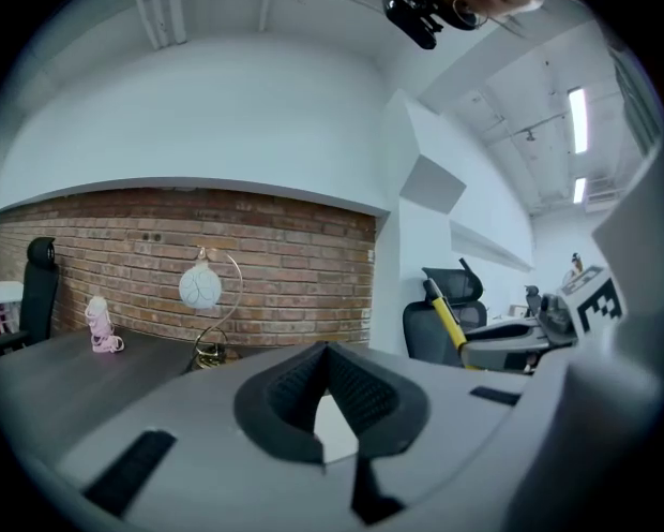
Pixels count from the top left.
farther one between the knife at (449, 321) and the surface at (423, 348)	The surface at (423, 348)
the surface at (268, 371) depth from viewpoint	61 millimeters
distance camera to the surface at (331, 192)	634 millimeters
depth reading for the surface at (185, 289)	363 millimeters
